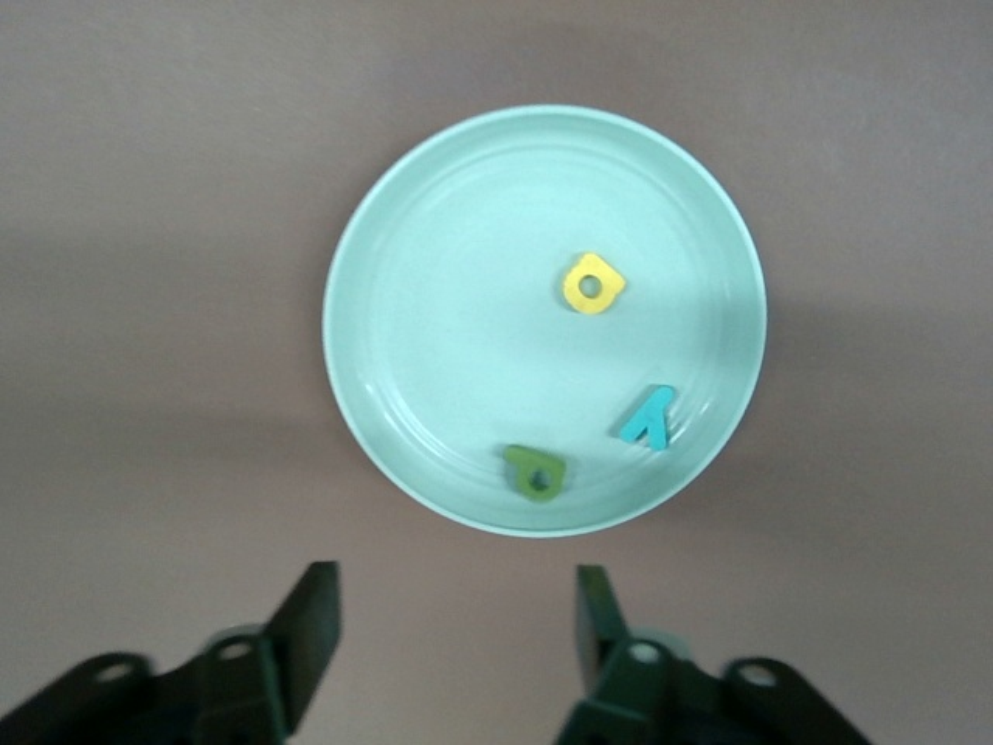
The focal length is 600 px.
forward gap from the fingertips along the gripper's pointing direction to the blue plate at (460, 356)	13.5 cm.
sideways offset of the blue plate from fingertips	Left: 0.7 cm.
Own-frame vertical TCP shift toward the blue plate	Up.
